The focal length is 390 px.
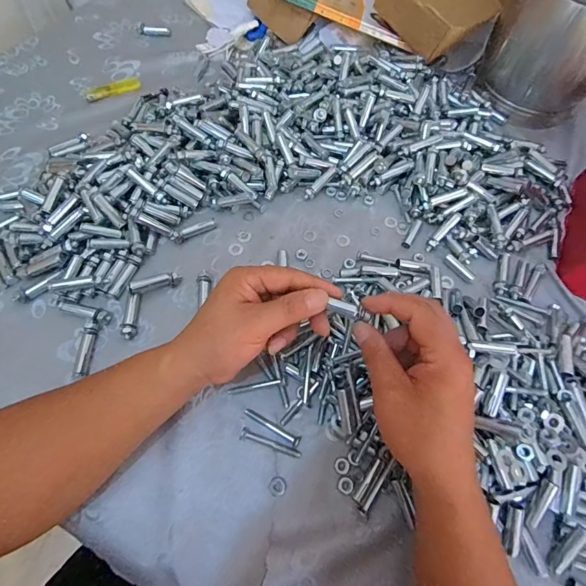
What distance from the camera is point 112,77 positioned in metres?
0.542

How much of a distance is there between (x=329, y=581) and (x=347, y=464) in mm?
84

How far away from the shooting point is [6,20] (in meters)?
0.993

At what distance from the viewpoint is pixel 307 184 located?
477 millimetres

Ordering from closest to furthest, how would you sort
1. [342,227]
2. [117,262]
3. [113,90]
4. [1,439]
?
[1,439] → [117,262] → [342,227] → [113,90]

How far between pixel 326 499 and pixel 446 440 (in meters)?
0.132

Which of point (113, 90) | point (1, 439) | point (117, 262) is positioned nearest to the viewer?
point (1, 439)

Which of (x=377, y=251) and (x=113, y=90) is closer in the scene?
(x=377, y=251)

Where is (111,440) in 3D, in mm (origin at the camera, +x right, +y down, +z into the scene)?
(-136, 109, 301)

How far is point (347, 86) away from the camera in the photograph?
501 mm

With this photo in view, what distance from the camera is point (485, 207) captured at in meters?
0.457

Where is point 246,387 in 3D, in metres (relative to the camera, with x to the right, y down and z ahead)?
(-0.044, 0.088, 0.379)

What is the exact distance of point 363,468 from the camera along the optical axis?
1.159ft

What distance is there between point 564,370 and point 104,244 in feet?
1.550

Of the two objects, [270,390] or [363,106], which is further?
[363,106]

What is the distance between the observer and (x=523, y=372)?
37.3 centimetres

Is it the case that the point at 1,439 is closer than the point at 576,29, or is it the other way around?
the point at 1,439

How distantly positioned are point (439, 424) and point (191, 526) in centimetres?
21.7

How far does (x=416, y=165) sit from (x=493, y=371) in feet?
0.826

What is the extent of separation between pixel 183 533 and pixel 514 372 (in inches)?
12.61

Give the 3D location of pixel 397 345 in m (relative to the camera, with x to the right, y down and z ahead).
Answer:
(0.087, 0.043, 0.330)

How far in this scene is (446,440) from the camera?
0.871ft

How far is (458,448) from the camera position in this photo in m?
0.269
